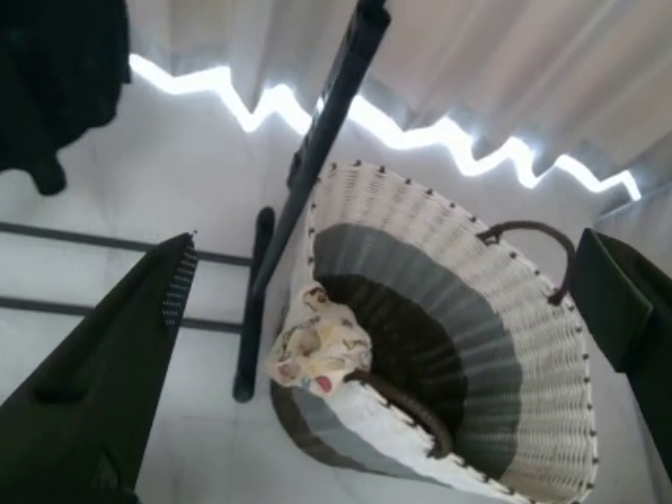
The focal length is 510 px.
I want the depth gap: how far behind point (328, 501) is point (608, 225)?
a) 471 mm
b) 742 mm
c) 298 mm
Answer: a
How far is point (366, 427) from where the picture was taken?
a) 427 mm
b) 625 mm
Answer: b
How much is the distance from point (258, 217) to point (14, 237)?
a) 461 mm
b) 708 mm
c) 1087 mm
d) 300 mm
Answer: a
